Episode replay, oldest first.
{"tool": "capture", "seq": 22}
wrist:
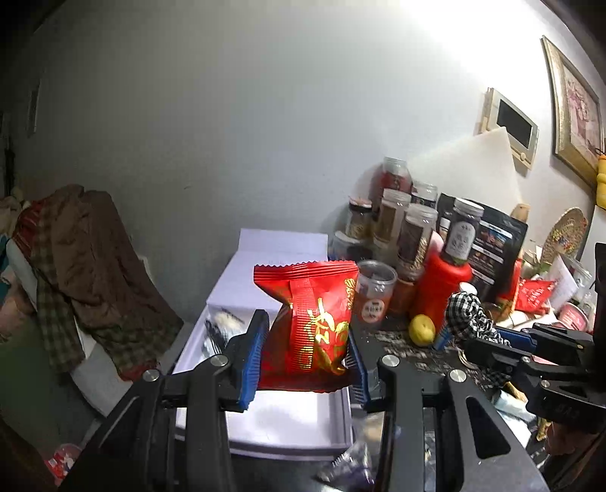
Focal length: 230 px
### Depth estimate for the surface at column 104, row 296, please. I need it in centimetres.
51.7 centimeters from the camera.

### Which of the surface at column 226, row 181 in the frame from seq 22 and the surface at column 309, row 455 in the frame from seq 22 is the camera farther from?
My answer is the surface at column 226, row 181 in the frame from seq 22.

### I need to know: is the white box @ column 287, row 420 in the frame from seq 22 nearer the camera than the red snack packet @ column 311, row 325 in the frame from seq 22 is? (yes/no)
no

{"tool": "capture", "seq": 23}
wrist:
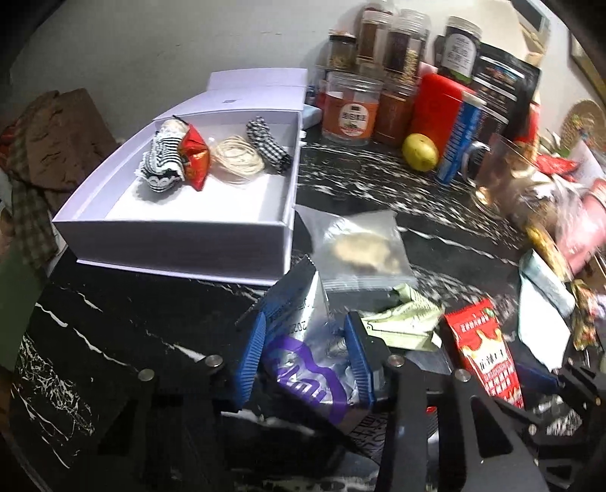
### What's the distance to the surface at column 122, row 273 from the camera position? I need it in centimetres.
The depth is 15.8 centimeters.

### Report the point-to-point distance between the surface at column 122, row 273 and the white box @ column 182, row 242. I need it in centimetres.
About 8.7 centimeters.

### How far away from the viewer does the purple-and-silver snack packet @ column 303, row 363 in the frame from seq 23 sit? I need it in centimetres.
The depth is 9.2 centimeters.

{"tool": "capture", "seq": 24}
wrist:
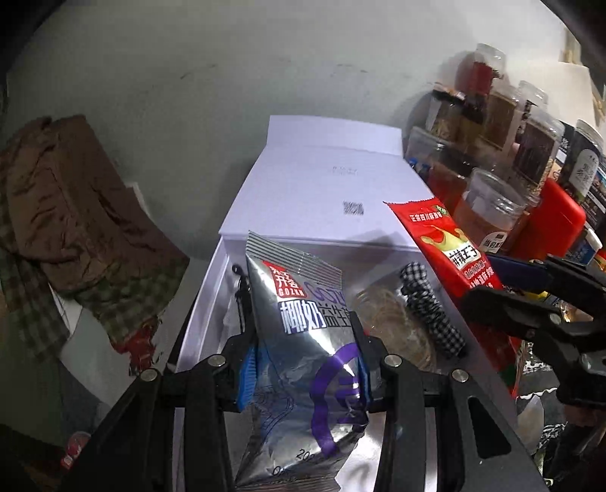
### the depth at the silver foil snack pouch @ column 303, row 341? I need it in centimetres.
7.9 centimeters.

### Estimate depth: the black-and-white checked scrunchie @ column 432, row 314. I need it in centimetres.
That's 16.7 centimeters.

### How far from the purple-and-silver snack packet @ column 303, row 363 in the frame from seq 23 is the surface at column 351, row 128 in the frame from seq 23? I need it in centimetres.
About 32.7 centimeters, straight-line.

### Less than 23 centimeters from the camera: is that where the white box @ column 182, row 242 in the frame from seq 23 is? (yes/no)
yes

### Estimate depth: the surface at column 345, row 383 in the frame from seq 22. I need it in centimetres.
That's 9.3 centimeters.

